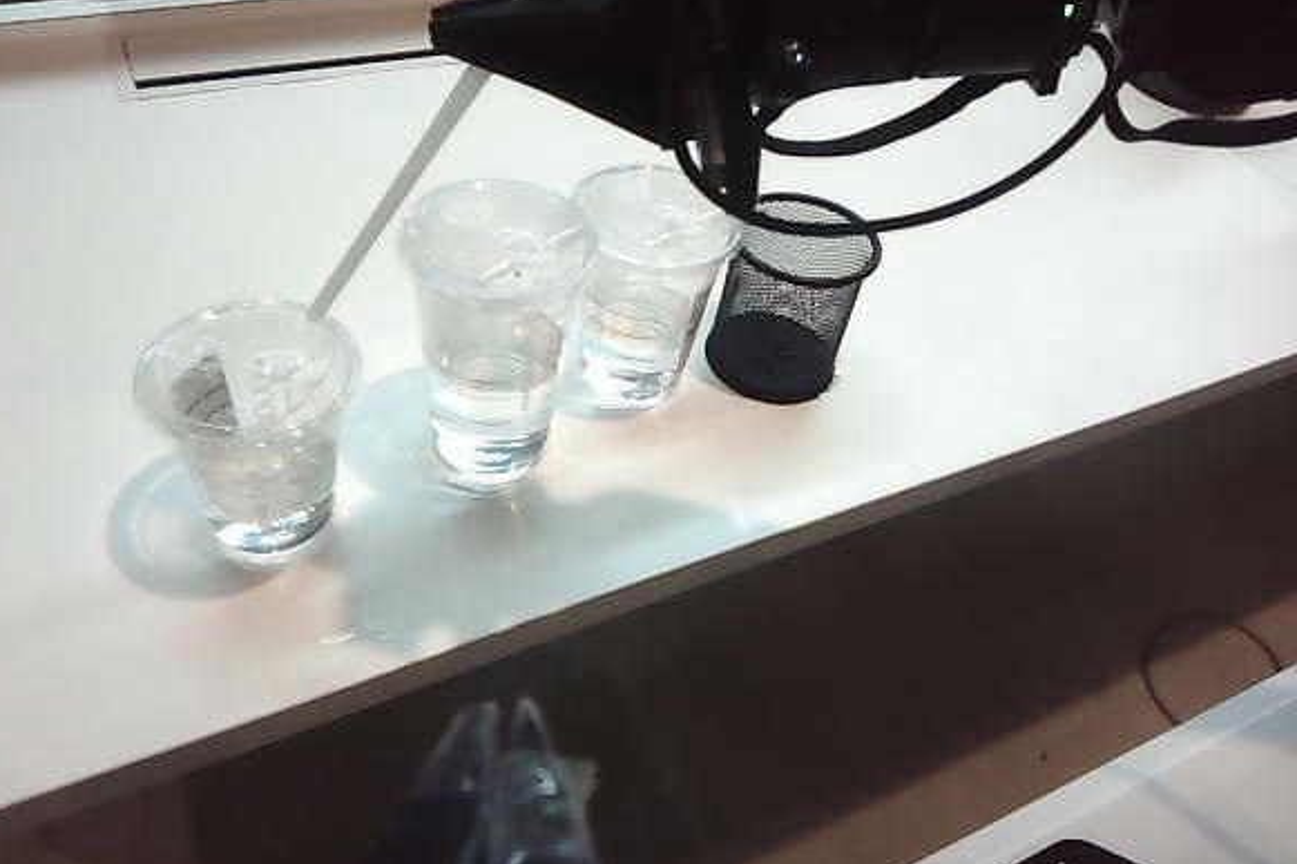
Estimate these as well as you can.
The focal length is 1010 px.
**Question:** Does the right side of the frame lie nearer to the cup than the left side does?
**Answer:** No.

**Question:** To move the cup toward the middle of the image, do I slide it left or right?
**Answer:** Right.

